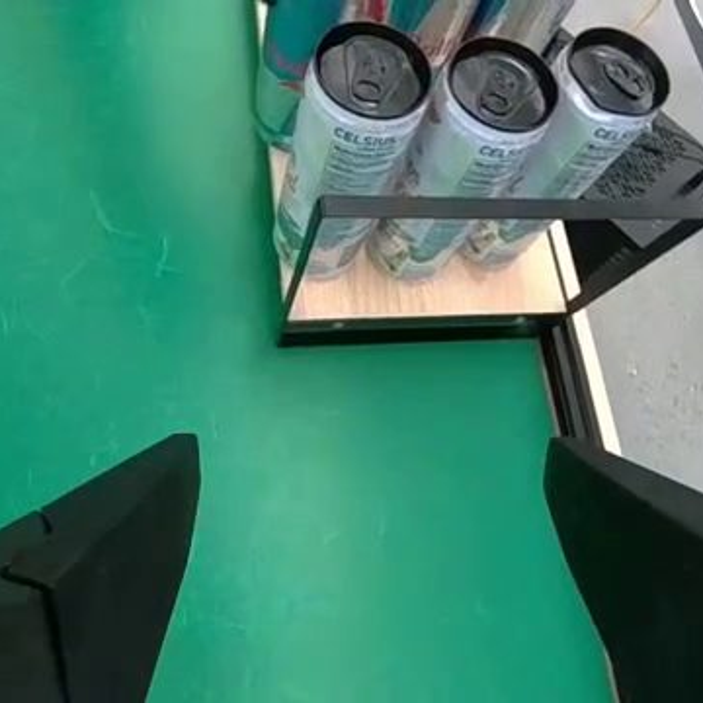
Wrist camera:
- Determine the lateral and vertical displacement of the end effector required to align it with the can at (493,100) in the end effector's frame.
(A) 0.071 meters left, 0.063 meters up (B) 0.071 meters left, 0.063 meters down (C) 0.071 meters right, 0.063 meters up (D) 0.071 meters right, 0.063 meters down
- C
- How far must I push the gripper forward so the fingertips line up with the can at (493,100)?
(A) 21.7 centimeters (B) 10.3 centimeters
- A
